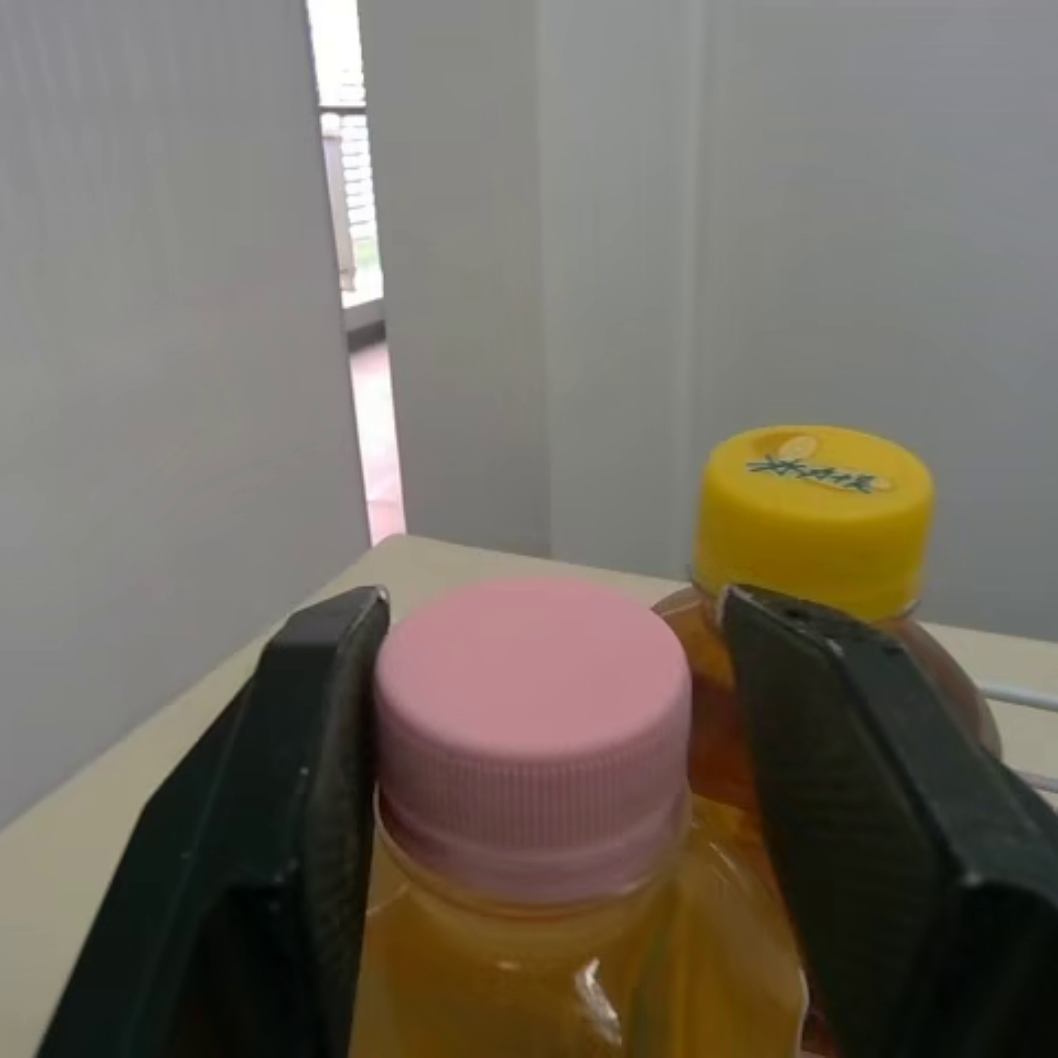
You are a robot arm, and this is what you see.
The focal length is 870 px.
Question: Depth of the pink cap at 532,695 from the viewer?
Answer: 7.7 centimetres

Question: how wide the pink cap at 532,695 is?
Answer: 2.8 centimetres

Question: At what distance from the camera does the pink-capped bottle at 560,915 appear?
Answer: 7.9 centimetres

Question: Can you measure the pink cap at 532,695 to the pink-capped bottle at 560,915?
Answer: 2.1 centimetres

